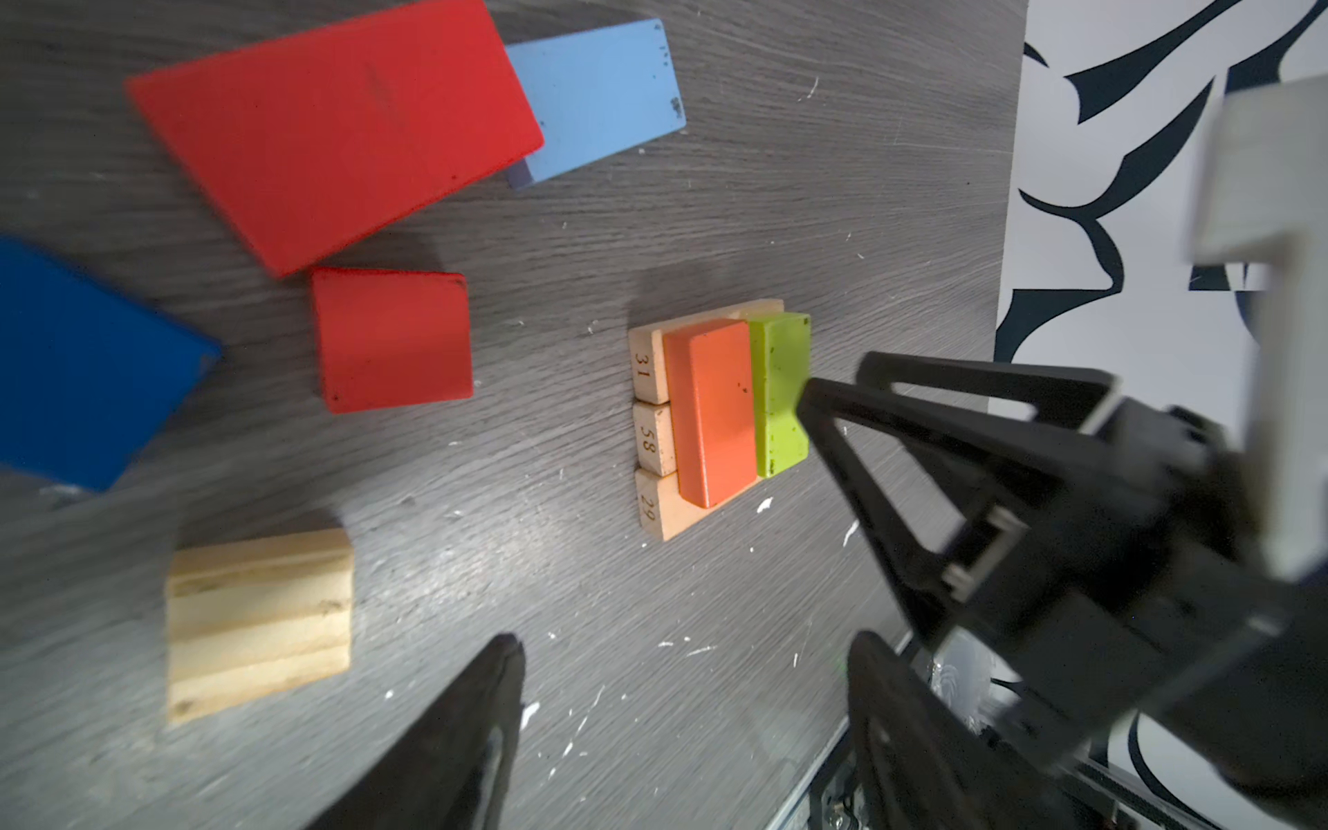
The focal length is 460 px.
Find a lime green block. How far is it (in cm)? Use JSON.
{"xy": [781, 333], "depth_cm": 17.8}
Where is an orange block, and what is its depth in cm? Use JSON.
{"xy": [707, 350], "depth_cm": 15.5}
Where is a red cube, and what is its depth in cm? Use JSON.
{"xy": [394, 318], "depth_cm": 10.4}
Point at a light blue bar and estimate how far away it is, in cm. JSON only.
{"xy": [597, 79], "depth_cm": 13.0}
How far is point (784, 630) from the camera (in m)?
0.271
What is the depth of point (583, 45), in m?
0.126
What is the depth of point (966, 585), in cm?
11.0
